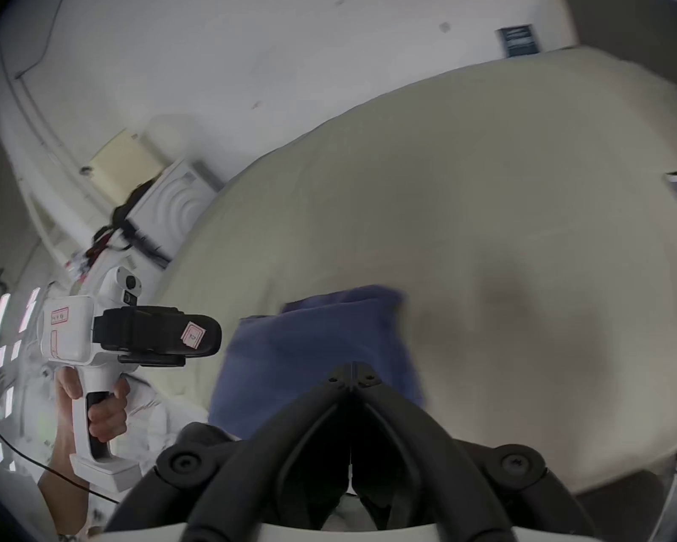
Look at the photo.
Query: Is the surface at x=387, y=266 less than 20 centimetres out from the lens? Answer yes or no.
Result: No.
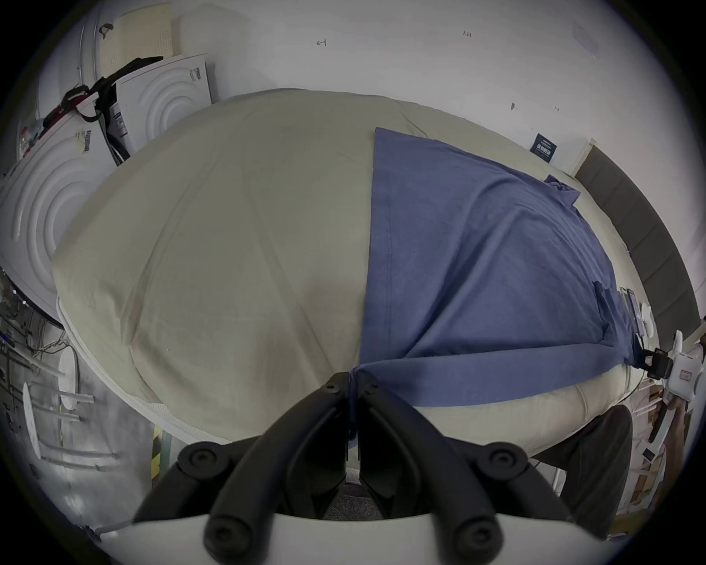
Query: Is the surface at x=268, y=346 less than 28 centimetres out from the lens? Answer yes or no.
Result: Yes.
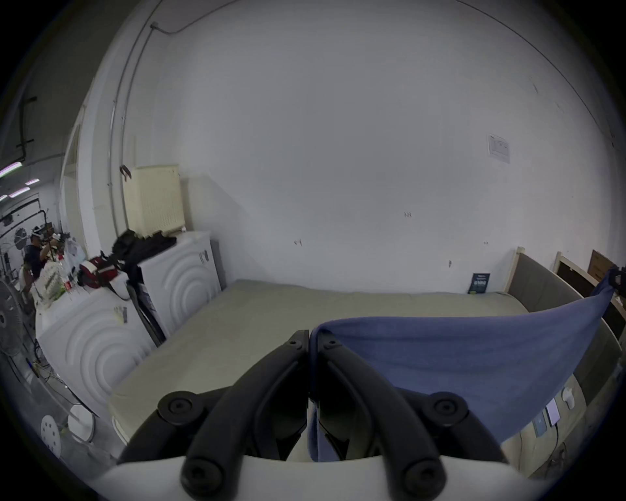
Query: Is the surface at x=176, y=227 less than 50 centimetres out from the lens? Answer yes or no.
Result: No.
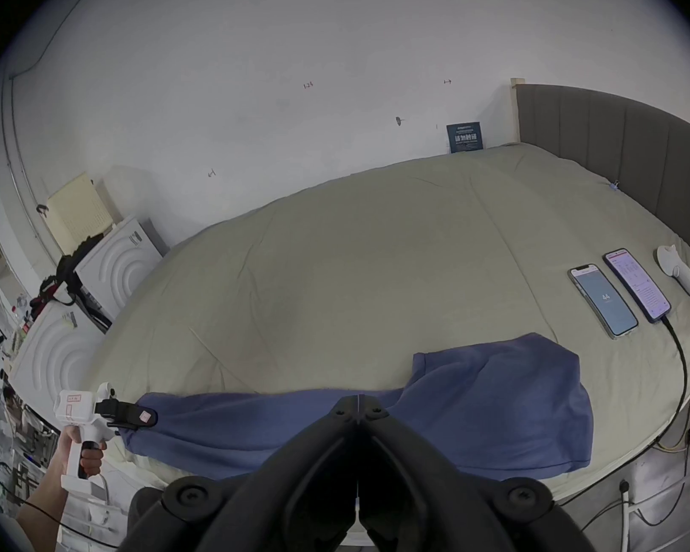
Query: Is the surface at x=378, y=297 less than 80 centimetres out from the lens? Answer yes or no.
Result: Yes.
